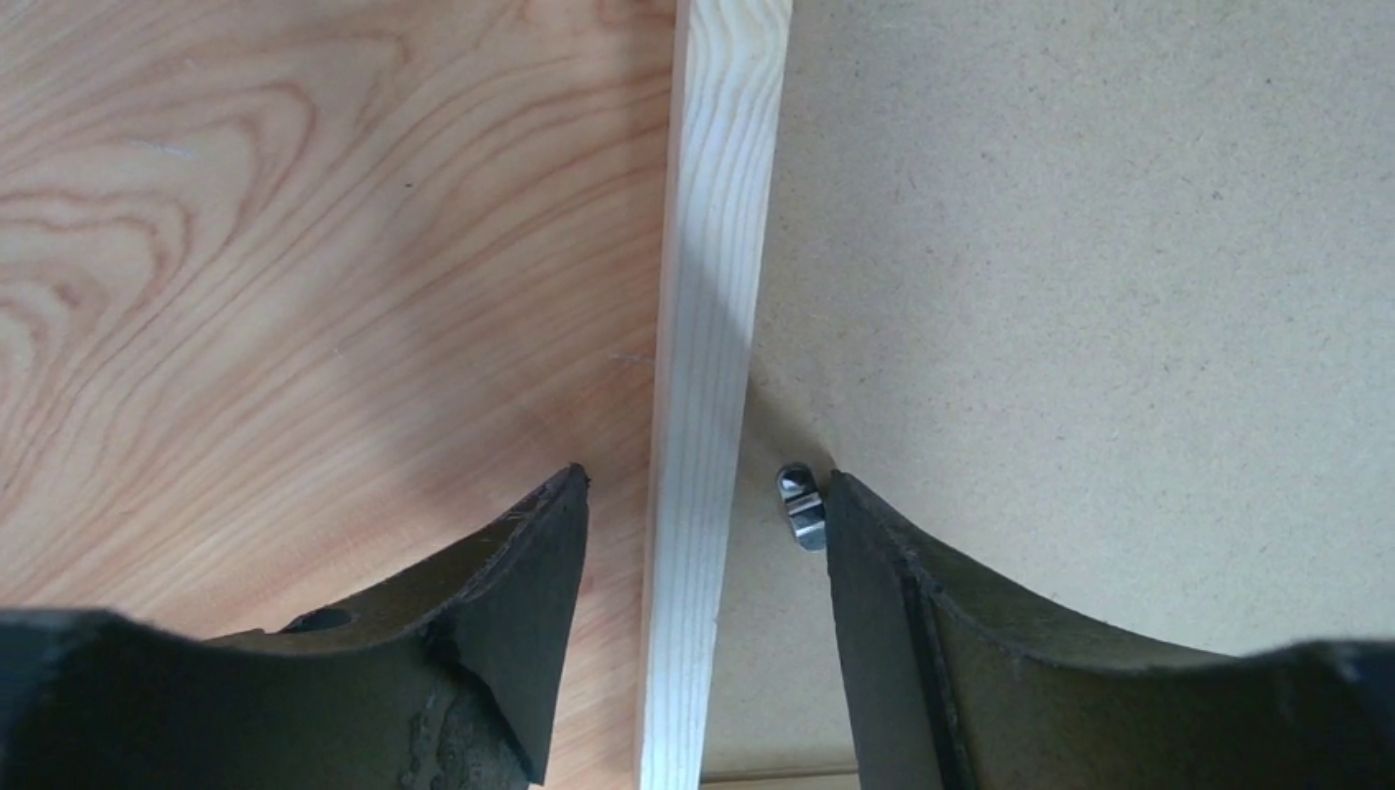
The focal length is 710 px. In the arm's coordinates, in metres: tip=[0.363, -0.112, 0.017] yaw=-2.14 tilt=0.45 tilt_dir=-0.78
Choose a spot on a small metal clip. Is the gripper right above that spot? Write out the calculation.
Small metal clip: at (797, 484)
Where the gripper would land: (703, 484)
Offset right in the image ≈ 0.022 m
Offset up in the image ≈ -0.004 m
Image right, in the arm's axes = (cos(yaw), sin(yaw)) = (cos(-2.14), sin(-2.14)) = (-0.539, -0.842)
Image up, in the arm's axes = (-sin(yaw), cos(yaw)) = (0.842, -0.539)
Move = offset right × image right + offset up × image up = 0.022 × (-0.539, -0.842) + (-0.004) × (0.842, -0.539) = (-0.015, -0.016) m
Goal = tip + move = (0.363, -0.112) + (-0.015, -0.016) = (0.348, -0.128) m
Length of the move = √((-0.015)² + (-0.016)²) = 0.022 m
Lined up (within 0.02 m)? 0.022 ≥ 0.02, so no
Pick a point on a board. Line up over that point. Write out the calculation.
Board: at (331, 190)
Where the gripper would land: (703, 484)
Offset right in the image ≈ -0.064 m
Offset up in the image ≈ 0.060 m
Image right, in the arm's axes = (cos(yaw), sin(yaw)) = (cos(-2.14), sin(-2.14)) = (-0.539, -0.842)
Image up, in the arm's axes = (-sin(yaw), cos(yaw)) = (0.842, -0.539)
Move = offset right × image right + offset up × image up = -0.064 × (-0.539, -0.842) + 0.060 × (0.842, -0.539) = (0.085, 0.022) m
Goal = tip + move = (0.363, -0.112) + (0.085, 0.022) = (0.448, -0.090) m
Length of the move = √(0.085² + 0.022²) = 0.088 m
Lined up before moving (within 0.02 m)? 0.088 ≥ 0.02, so no
